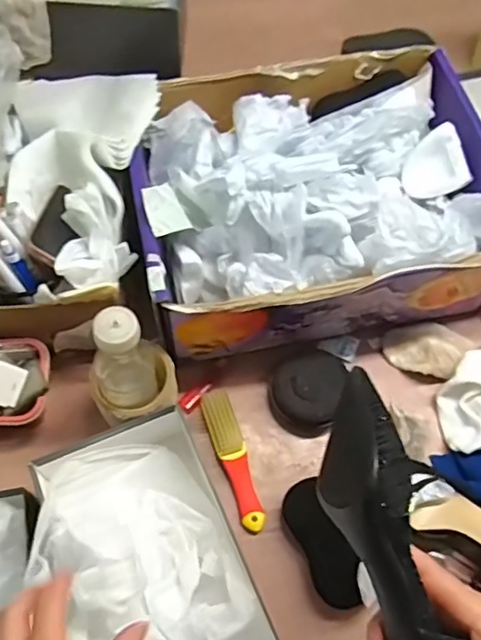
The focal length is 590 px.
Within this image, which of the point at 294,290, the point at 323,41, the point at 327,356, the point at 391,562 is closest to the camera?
the point at 391,562

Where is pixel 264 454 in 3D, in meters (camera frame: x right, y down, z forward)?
(0.027, 0.151, 0.650)

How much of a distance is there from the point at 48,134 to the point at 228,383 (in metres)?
0.398

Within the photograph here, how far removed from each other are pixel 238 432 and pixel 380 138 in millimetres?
382

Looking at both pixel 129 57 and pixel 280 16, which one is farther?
pixel 280 16

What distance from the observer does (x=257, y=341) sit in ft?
2.234

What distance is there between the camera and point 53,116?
768 mm

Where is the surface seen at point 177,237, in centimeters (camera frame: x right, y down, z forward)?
(-7.5, -9.7, 70.4)

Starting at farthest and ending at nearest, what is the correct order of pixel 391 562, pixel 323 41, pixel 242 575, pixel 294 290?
pixel 323 41 > pixel 294 290 > pixel 242 575 > pixel 391 562

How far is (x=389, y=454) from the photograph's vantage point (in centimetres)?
37.4

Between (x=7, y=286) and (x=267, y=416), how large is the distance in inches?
12.61

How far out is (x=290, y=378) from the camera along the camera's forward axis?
0.664m

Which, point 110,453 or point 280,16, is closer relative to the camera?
point 110,453

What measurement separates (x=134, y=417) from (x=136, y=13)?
0.475 meters

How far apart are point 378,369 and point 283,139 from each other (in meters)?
0.291

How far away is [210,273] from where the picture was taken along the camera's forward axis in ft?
2.259

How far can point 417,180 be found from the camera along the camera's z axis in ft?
2.386

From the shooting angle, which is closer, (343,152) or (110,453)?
(110,453)

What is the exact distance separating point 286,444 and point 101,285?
0.883ft

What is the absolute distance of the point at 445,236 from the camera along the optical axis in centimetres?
60.7

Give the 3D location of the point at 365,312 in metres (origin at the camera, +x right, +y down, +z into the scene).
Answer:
(0.140, -0.007, 0.664)

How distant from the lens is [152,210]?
1.991 feet

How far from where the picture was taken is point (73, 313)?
61.5 cm
